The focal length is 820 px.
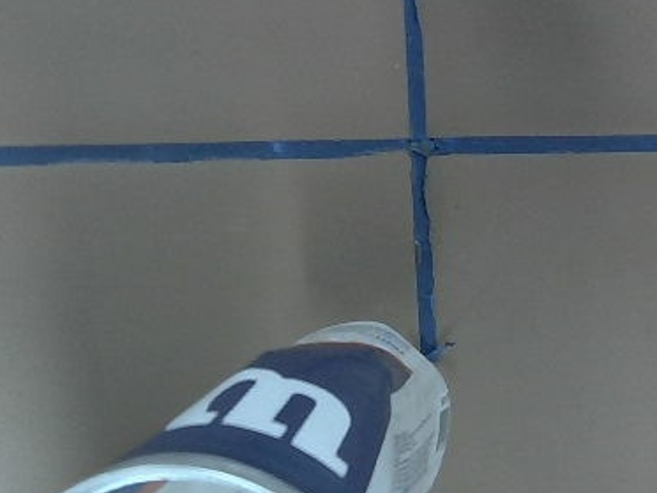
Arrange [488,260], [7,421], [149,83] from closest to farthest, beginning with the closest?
1. [7,421]
2. [149,83]
3. [488,260]

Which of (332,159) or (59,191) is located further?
(332,159)

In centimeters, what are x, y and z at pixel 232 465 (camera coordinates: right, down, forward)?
(-1.7, 3.8, 14.0)

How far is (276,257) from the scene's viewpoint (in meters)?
0.434

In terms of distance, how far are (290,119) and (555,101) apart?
15.4 centimetres

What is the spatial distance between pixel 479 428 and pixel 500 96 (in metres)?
0.187

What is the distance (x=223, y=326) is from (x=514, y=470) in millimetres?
183

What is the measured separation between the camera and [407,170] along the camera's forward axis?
454 mm

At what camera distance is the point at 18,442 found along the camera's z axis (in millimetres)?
399

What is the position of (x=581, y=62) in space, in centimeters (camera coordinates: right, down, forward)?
(14.6, -10.5, 48.1)

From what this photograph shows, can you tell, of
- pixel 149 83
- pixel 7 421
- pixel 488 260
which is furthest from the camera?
pixel 488 260

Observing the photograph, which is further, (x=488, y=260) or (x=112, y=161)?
(x=488, y=260)

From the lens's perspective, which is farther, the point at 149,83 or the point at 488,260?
the point at 488,260

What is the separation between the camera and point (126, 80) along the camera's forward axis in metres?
0.425

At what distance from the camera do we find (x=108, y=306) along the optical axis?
0.414 m

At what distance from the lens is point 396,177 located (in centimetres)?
45.2

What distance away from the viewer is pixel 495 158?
465 millimetres

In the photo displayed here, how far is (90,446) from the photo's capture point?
1.332ft

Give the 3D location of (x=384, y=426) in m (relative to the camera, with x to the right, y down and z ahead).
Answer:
(0.013, 0.042, 0.189)

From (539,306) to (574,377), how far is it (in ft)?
0.151

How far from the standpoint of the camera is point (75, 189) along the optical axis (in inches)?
16.36

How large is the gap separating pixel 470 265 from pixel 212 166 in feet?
0.497

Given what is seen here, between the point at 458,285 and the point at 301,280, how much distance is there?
89mm
